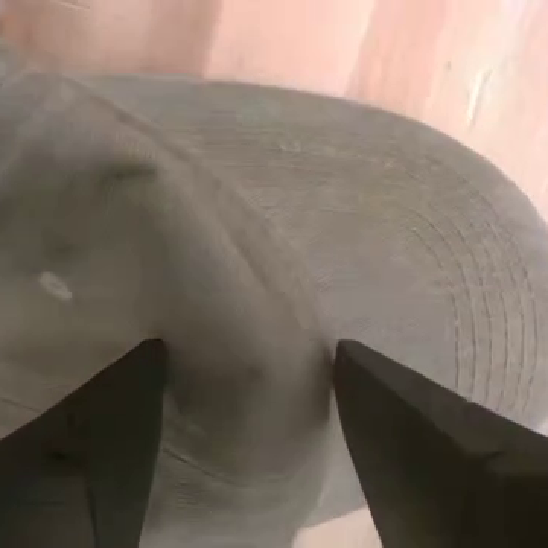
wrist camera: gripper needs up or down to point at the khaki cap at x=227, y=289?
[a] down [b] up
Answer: [b]
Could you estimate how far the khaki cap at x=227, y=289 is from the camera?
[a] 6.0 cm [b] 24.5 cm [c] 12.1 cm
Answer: [c]
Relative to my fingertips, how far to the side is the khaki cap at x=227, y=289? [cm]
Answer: left by 0.6 cm
